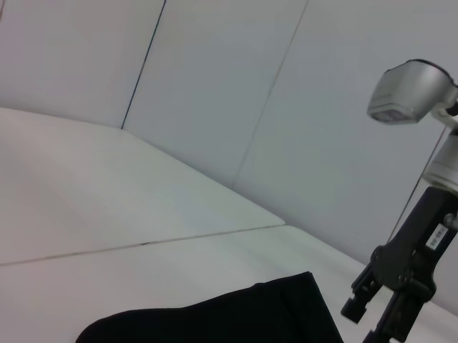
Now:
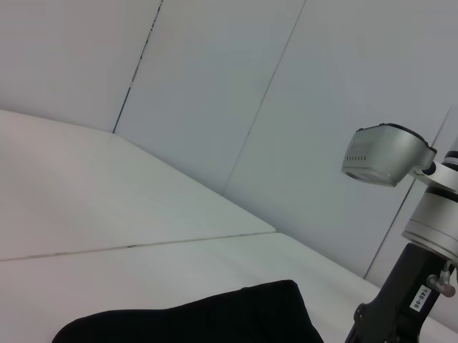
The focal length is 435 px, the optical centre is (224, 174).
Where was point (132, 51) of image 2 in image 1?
[138, 47]
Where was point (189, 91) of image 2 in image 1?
[195, 85]
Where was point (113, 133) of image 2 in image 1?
[121, 129]
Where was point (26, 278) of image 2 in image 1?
[46, 279]
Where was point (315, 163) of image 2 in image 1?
[323, 156]
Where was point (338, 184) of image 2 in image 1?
[347, 176]
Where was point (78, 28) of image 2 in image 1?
[84, 26]
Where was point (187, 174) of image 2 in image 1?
[195, 169]
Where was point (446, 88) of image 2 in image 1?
[455, 77]
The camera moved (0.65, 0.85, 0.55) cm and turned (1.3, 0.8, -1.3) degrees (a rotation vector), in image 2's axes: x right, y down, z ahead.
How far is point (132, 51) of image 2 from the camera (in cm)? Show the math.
In image 1: (138, 47)
Lens distortion: small
Corrected for the turn = (138, 47) rotated by (-1.3, -0.8, 1.3) degrees = (135, 55)
Disparity in y = 55 - 51 = 4 px, too small to triangulate
Depth ≈ 113.9 cm
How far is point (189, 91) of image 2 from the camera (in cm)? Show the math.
In image 1: (195, 85)
Lens distortion: small
Corrected for the turn = (195, 85) rotated by (-1.3, -0.8, 1.3) degrees = (191, 94)
Disparity in y = 94 - 91 = 3 px, too small to triangulate
Depth ≈ 110.6 cm
